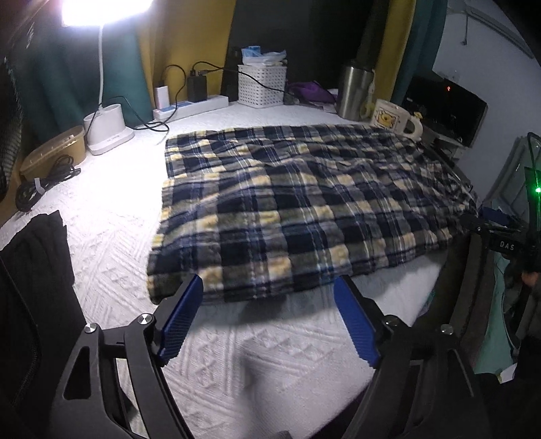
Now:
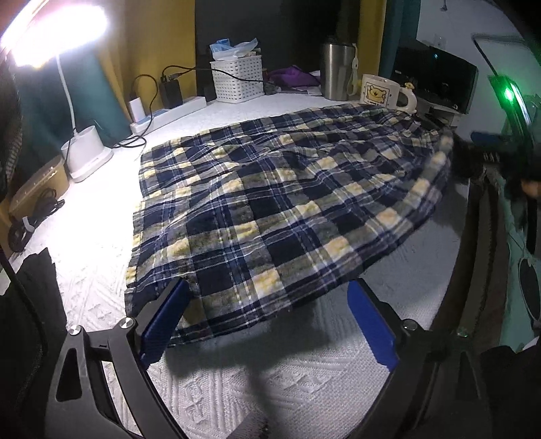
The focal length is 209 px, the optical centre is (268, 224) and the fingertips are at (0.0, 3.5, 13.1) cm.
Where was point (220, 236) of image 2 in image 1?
[246, 218]
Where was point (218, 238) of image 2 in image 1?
[243, 219]
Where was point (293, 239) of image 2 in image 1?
[307, 236]
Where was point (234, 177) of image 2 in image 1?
[262, 173]
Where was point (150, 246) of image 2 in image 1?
[179, 220]
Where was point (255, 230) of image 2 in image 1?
[276, 219]
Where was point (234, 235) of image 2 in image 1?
[257, 219]
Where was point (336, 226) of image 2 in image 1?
[343, 235]
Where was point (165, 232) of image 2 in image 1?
[195, 209]
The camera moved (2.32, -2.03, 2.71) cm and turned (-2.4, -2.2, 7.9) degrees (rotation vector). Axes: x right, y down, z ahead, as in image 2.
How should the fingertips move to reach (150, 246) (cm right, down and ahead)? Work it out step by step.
Same point in image 1: (179, 220)
Lens distortion: too large to triangulate
Depth by eye ≈ 14.6 cm
Right of the camera ≈ -9.4 cm
Down from the camera ≈ 1.8 cm
Offset = (right, down, depth) - fingertips = (-9.4, 1.8, 14.6) - (0.0, 3.5, 13.1) = (-9.4, -1.7, 1.5) cm
Would closing now pinch that exact spot? no
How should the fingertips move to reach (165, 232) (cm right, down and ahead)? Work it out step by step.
Same point in image 1: (195, 209)
Lens distortion: too large to triangulate
Depth by eye ≈ 15.0 cm
Right of the camera ≈ -8.1 cm
Down from the camera ≈ 0.6 cm
Offset = (right, down, depth) - fingertips = (-8.1, 0.6, 15.0) - (0.0, 3.5, 13.1) = (-8.1, -2.9, 1.9) cm
Would closing now pinch that exact spot? no
